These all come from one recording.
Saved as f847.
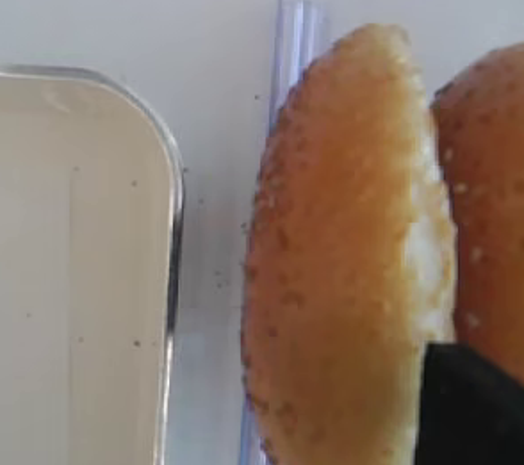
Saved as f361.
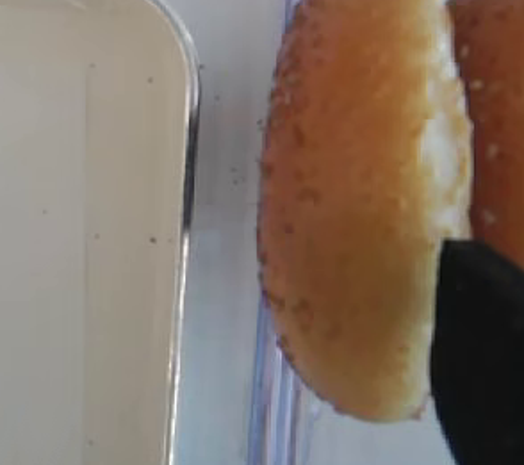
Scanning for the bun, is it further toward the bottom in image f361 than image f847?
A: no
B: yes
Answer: A
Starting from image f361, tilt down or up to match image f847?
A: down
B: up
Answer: B
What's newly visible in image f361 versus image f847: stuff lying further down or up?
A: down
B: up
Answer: A
